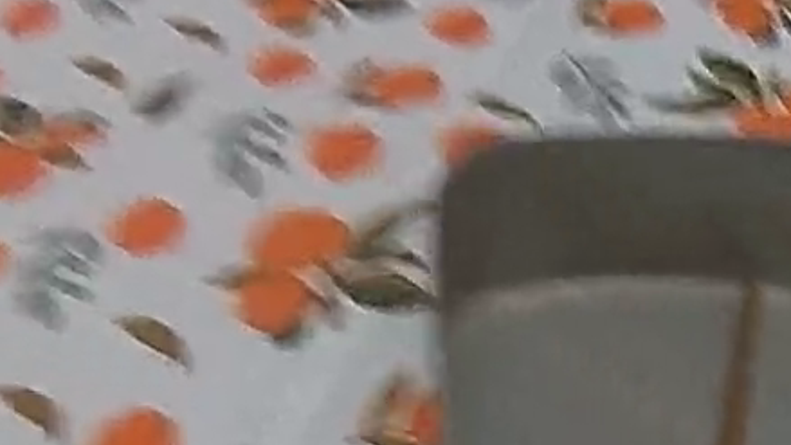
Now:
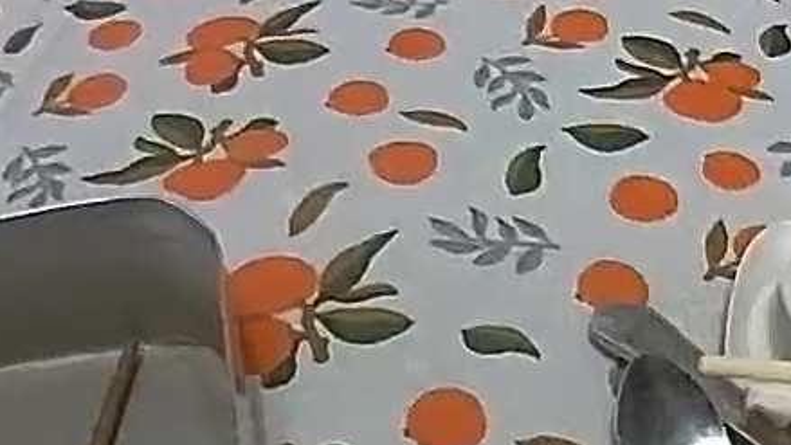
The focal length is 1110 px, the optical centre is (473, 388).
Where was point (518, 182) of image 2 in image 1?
out of view
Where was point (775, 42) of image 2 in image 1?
out of view
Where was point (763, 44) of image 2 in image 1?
out of view
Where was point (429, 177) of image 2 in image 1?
out of view
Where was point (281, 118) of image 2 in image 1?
out of view
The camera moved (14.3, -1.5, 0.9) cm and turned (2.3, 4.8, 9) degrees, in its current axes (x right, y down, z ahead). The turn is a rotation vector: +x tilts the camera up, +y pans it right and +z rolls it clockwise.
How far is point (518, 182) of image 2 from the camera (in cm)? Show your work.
In image 1: out of view, so can't triangulate
Estimated depth ≈ 35.0 cm
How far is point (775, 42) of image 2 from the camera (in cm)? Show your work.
In image 1: out of view, so can't triangulate
Estimated depth ≈ 40.2 cm
